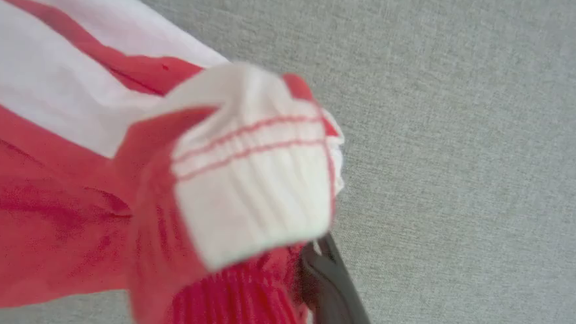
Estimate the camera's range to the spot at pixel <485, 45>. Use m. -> 0.157 m
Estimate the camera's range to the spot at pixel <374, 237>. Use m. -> 0.158 m
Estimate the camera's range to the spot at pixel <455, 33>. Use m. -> 0.153 m
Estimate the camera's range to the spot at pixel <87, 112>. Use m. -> 0.119 m
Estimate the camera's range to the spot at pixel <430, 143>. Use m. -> 0.157 m
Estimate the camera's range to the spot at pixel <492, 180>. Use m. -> 0.168 m
